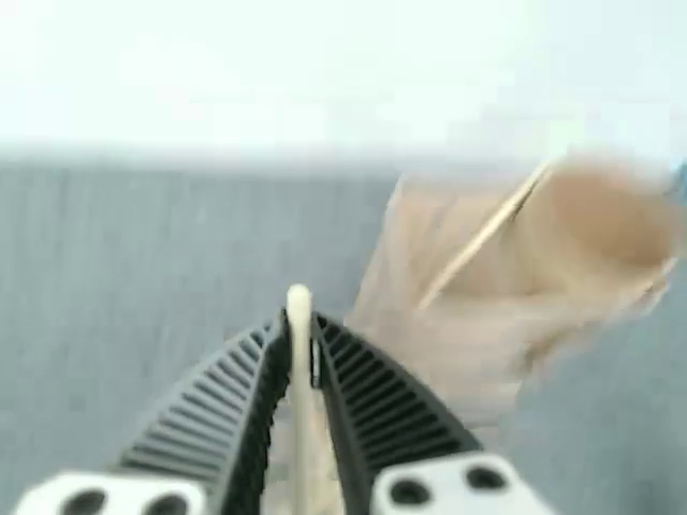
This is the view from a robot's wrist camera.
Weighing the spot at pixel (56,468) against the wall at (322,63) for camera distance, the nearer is the spot at pixel (56,468).
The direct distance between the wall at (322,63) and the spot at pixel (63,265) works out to 263 millimeters.
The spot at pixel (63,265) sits 372 millimeters from the camera.
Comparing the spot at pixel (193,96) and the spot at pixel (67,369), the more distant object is the spot at pixel (193,96).
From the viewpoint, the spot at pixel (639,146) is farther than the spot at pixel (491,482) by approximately 418 millimeters.
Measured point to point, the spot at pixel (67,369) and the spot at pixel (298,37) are 304 millimeters apart.
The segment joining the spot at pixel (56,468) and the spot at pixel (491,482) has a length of 316 millimeters.
